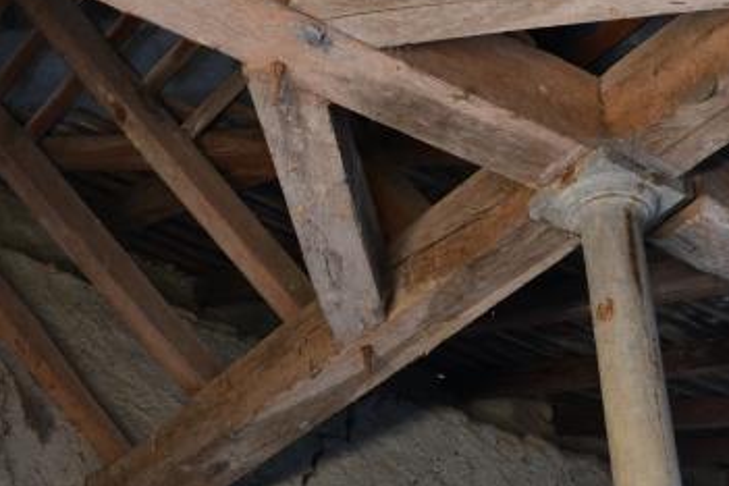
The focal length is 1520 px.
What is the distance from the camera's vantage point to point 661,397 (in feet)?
7.37

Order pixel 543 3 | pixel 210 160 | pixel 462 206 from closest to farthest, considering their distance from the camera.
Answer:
1. pixel 543 3
2. pixel 462 206
3. pixel 210 160

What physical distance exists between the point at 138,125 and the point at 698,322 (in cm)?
149

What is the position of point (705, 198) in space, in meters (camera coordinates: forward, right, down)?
(2.48, 0.56, -0.07)

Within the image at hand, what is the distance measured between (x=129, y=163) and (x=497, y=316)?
100 centimetres

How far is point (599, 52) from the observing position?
2.58m

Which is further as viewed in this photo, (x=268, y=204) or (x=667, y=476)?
(x=268, y=204)

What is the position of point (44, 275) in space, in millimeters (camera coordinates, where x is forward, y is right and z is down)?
(3583, -740, 74)

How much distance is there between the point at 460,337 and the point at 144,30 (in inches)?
54.2

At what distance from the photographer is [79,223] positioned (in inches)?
127

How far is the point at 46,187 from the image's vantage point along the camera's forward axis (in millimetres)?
3230

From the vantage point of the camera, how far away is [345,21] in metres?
2.08

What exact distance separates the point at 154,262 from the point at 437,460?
0.88m

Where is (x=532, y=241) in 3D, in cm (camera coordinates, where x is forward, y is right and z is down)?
(250, 28, 0)

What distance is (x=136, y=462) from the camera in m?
3.18

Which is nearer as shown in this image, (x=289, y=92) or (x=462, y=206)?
(x=289, y=92)

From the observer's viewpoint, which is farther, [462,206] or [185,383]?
[185,383]

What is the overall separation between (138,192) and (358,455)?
0.85 metres

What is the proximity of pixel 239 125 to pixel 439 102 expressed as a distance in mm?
1030

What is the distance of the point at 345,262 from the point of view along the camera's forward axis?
2.55 m

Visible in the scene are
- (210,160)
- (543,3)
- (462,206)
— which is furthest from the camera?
(210,160)

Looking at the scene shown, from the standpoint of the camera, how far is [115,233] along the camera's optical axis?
3.66 metres

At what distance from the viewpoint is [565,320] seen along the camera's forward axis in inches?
147
